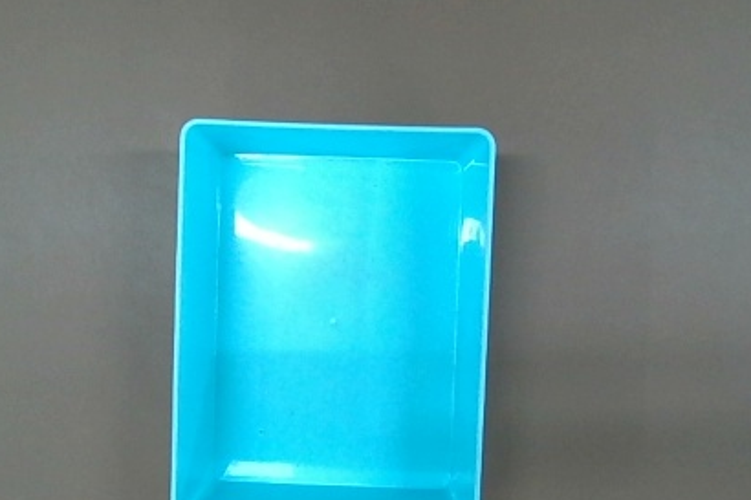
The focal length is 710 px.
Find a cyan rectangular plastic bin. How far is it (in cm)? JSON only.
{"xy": [330, 319], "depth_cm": 64.7}
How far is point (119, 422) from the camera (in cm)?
65.0
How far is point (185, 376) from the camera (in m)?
0.563
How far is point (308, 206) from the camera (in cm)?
64.4
